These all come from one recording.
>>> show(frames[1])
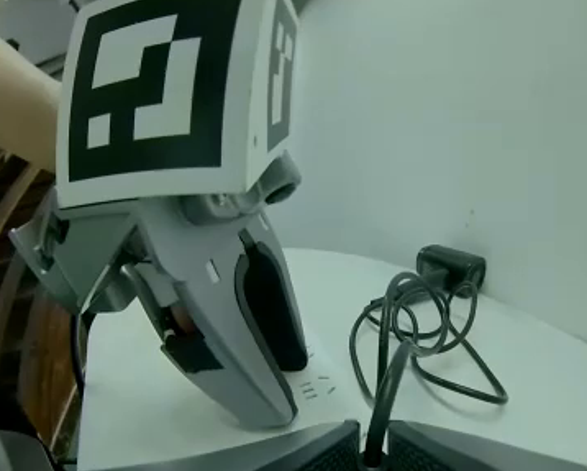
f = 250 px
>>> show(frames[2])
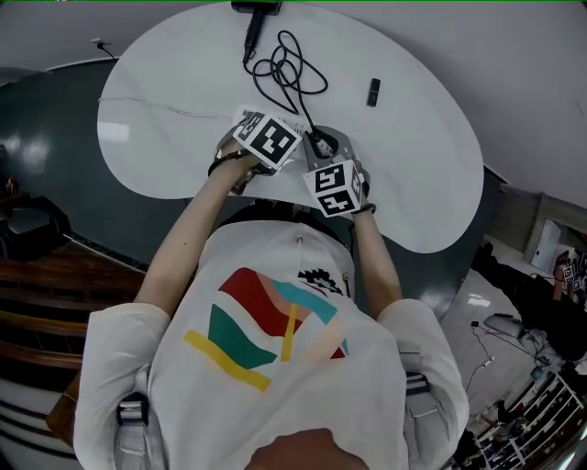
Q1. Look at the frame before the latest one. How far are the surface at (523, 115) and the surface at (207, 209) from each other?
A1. Close to 17.8 inches.

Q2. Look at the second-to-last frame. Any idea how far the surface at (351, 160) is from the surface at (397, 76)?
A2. About 11.9 inches, straight-line.

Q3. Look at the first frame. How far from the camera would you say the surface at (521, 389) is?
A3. Looks like 4.8 inches.

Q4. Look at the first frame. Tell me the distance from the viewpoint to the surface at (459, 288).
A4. About 12.8 inches.

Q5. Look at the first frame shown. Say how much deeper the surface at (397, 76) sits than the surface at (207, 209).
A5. Around 19.2 inches, I think.

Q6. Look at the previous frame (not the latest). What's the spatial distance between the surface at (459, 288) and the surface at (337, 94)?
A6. Approximately 34.7 inches.

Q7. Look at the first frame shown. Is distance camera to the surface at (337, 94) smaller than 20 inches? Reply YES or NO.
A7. NO

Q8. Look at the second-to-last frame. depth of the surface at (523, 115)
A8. Roughly 10.8 inches from the viewpoint.

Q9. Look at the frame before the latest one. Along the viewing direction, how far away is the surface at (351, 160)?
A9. Estimated at 32.5 inches.

